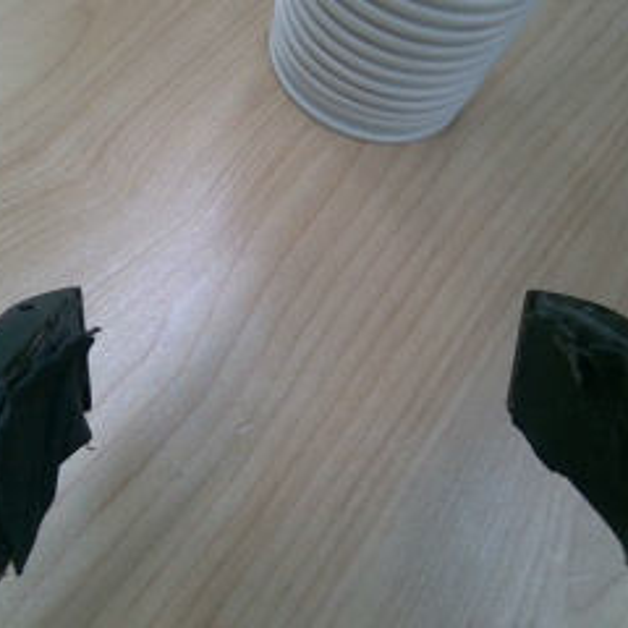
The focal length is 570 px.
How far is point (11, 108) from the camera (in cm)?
17.2
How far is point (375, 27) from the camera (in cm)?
14.9
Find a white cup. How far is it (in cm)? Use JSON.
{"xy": [383, 61], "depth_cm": 15.7}
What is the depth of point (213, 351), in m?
0.154
